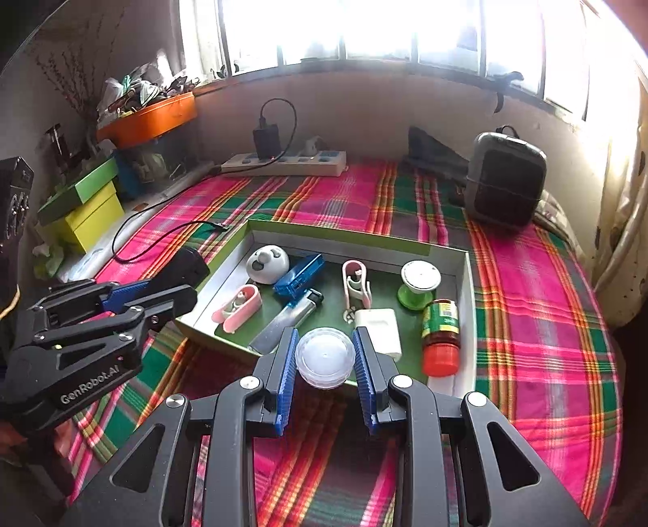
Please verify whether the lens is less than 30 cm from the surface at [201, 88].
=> no
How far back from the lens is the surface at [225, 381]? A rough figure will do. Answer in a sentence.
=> From the lens, the surface at [225, 381] is about 18 cm away.
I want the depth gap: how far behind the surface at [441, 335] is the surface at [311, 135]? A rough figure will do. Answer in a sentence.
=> The surface at [311, 135] is farther from the camera than the surface at [441, 335] by 32 cm.
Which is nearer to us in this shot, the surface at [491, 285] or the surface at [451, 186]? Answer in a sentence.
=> Between the surface at [491, 285] and the surface at [451, 186], the one that comes first in depth is the surface at [491, 285].
